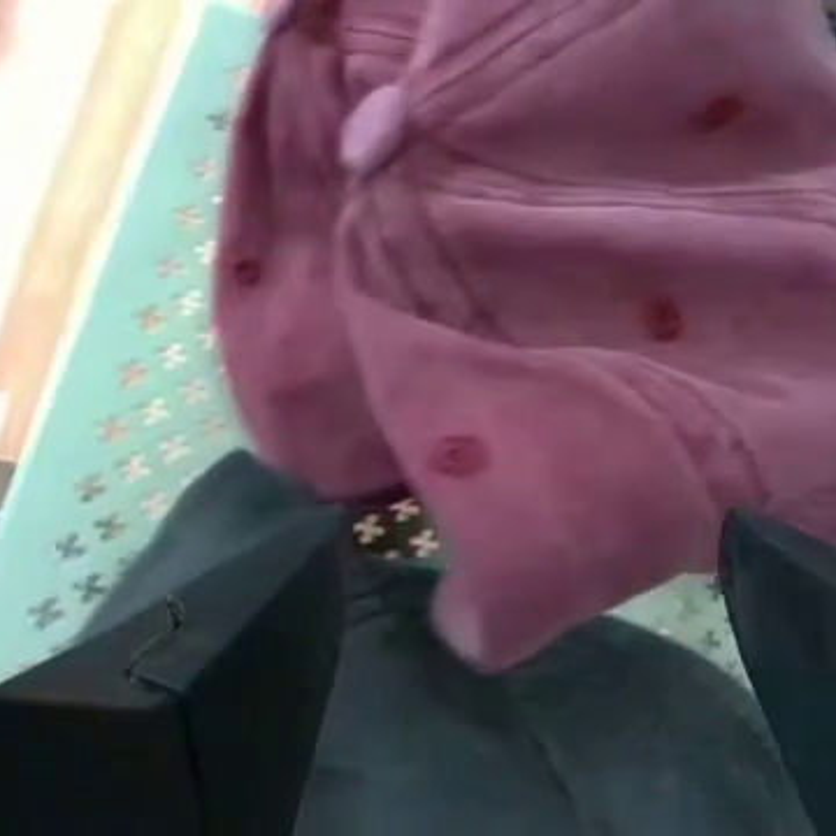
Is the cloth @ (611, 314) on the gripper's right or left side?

Right.

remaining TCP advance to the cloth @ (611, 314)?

0.066 meters.

